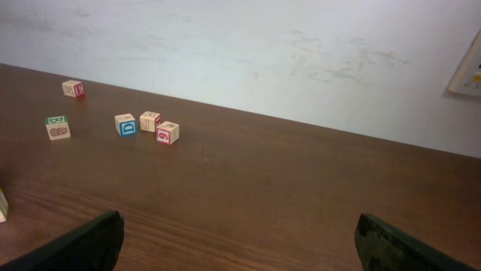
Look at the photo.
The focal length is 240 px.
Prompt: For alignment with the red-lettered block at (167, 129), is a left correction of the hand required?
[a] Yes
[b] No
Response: [a]

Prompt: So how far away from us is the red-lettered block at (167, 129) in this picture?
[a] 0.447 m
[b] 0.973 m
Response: [a]

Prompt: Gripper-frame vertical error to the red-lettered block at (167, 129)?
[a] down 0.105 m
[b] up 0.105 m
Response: [a]

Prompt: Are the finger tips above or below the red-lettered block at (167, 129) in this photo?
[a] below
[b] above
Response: [a]

